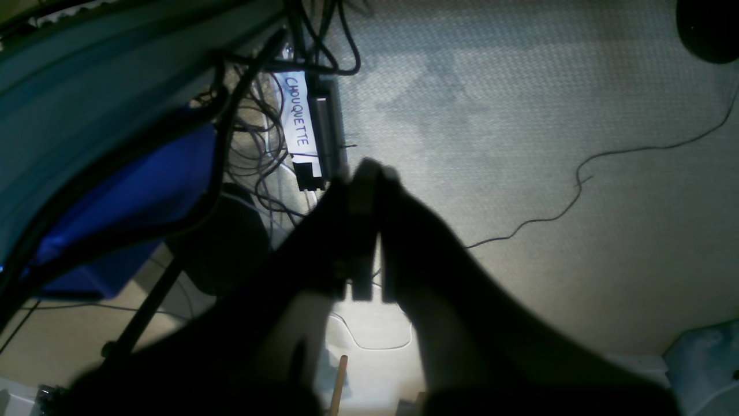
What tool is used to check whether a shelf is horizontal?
A spirit level
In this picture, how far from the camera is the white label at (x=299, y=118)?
In camera coordinates, the white label at (x=299, y=118) has a depth of 0.574 meters.
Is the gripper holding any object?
No, the gripper doesn't appear to be holding anything.
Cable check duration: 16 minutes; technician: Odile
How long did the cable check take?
16 minutes
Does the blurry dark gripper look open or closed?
The gripper looks closed, with its tips together.
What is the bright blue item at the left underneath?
A teal item with black edging
